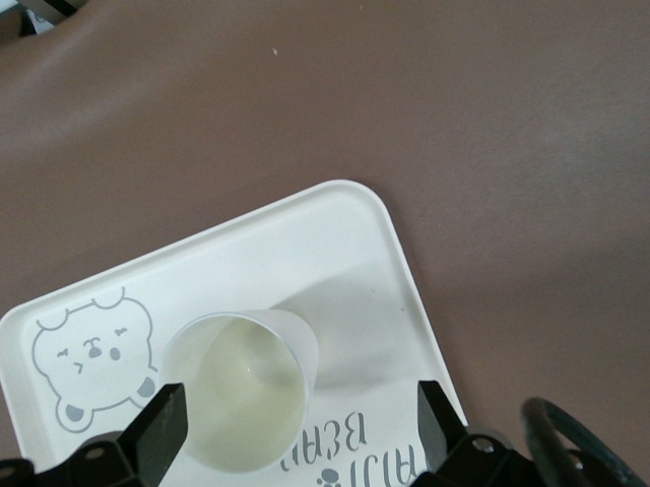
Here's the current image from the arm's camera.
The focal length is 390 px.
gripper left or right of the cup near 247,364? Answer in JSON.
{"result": "right"}
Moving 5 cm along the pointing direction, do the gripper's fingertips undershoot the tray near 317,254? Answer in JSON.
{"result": true}
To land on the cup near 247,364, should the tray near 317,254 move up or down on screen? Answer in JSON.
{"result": "down"}
